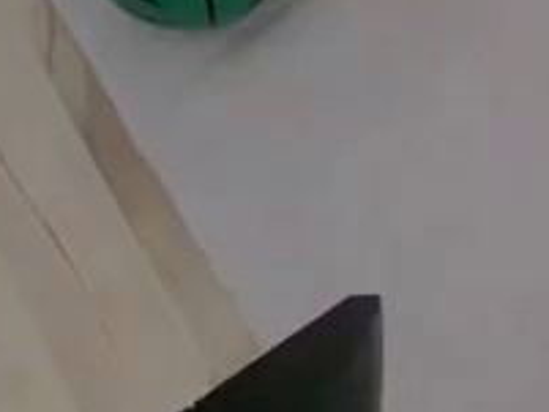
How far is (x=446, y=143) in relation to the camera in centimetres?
28.9

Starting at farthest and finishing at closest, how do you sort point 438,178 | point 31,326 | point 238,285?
1. point 31,326
2. point 238,285
3. point 438,178

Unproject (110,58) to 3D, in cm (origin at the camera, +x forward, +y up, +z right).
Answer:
(33.8, 5.3, -5.6)

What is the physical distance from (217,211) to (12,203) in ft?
0.256

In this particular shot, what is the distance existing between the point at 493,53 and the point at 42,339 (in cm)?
18.4

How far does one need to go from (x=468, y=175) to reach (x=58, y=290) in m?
0.149

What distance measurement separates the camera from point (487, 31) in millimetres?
289

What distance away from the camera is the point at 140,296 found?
322 millimetres

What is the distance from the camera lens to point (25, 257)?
0.340 meters

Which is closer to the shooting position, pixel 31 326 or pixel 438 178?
pixel 438 178

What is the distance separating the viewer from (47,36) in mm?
349

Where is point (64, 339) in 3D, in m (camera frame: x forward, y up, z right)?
(0.330, -0.046, -0.069)

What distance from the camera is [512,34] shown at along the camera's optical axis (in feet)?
0.936

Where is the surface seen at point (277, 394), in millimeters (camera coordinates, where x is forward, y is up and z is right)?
(79, -16, 1)

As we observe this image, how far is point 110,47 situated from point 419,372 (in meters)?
0.161

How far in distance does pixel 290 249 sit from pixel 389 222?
3.5cm

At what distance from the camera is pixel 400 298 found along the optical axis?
288 mm

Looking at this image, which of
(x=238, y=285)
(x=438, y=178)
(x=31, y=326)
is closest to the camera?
(x=438, y=178)

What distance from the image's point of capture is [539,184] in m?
0.276

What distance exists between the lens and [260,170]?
0.311 m

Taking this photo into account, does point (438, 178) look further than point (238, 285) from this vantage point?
No

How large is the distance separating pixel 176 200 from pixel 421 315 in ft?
0.312
